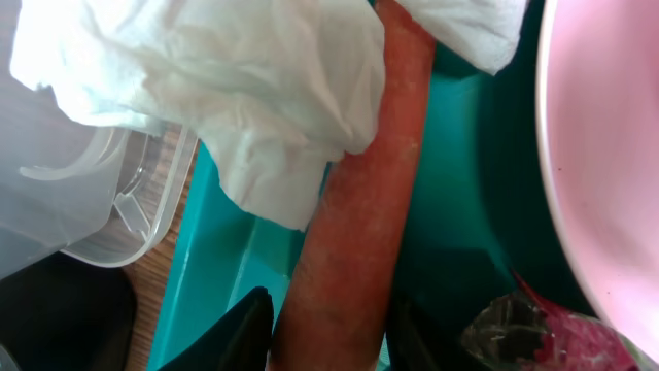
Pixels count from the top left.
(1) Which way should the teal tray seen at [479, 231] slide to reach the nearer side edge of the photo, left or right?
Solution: Right
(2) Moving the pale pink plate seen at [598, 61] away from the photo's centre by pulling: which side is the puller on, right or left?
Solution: Right
